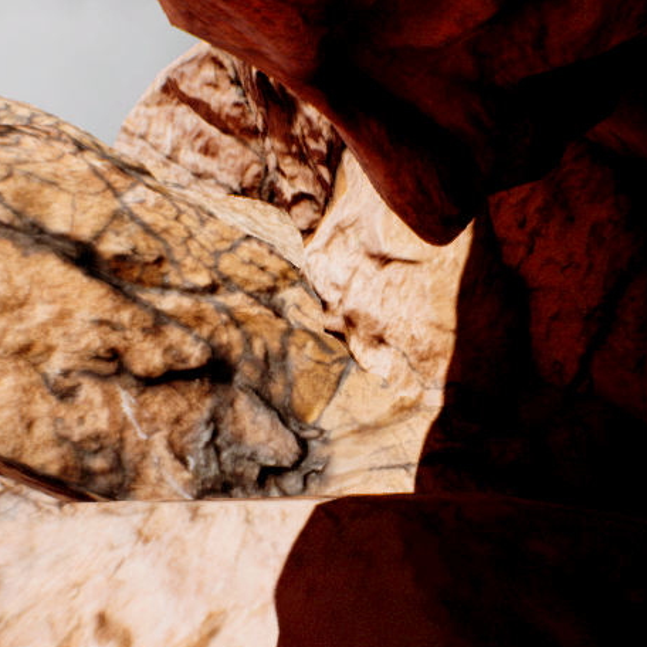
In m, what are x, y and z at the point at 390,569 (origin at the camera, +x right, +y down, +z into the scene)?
(0.69, 2.47, 4.30)

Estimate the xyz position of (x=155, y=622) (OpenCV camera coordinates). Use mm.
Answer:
(-1810, 3269, 4907)

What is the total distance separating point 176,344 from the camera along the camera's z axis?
1492 cm

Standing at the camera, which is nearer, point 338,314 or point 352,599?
point 352,599

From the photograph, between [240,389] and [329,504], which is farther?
[240,389]

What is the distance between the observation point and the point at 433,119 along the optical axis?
5596 mm

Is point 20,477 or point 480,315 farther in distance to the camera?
point 480,315

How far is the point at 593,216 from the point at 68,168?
16824 mm

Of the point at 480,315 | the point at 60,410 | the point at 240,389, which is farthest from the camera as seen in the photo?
the point at 240,389

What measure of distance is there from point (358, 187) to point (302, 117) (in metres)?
4.22

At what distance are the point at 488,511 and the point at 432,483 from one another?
299 inches

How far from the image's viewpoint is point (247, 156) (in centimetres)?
3151

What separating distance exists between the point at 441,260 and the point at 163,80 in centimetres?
2855

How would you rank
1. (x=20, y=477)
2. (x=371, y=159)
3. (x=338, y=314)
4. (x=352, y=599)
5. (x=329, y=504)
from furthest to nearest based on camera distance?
(x=338, y=314) → (x=20, y=477) → (x=371, y=159) → (x=329, y=504) → (x=352, y=599)

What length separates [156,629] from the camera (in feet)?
15.8

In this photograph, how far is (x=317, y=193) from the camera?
21.4 metres

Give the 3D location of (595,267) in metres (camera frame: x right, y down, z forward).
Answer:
(7.27, -1.48, 11.55)

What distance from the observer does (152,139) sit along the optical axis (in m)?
36.6

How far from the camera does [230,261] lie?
57.5ft

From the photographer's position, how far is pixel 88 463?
11861mm

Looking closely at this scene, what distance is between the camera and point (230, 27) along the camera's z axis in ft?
12.7

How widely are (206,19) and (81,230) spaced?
1331 centimetres

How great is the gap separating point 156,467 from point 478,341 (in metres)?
10.2
